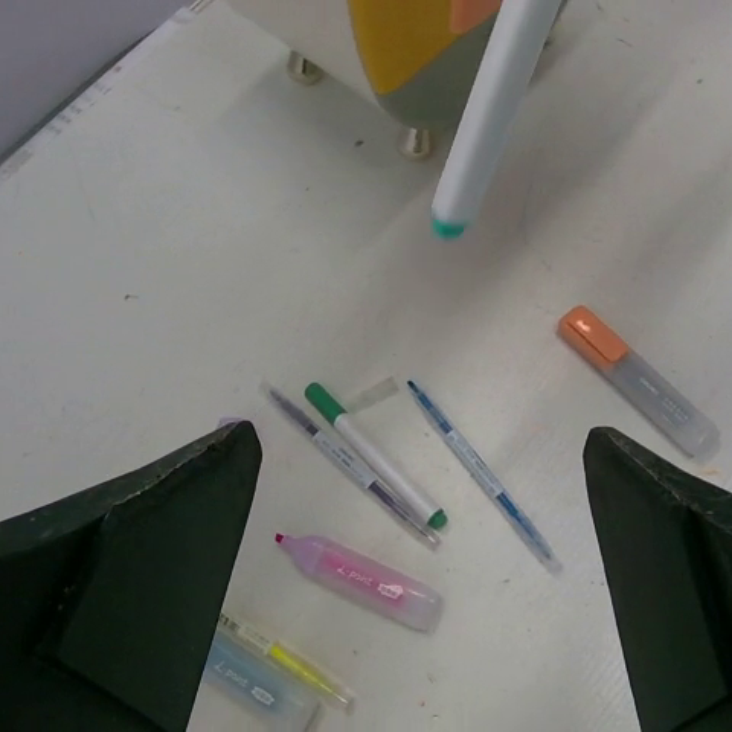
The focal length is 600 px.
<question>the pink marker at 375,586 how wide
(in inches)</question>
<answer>about 1.0 inches</answer>
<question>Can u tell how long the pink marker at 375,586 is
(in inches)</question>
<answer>about 4.2 inches</answer>
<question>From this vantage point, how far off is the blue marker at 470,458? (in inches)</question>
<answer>about 14.3 inches</answer>
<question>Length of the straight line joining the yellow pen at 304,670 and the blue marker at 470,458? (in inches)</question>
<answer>about 6.0 inches</answer>
